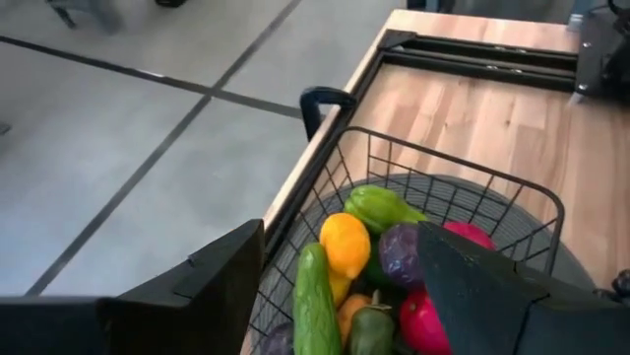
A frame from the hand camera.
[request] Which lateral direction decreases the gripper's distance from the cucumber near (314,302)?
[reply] left
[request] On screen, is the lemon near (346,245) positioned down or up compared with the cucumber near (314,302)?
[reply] up
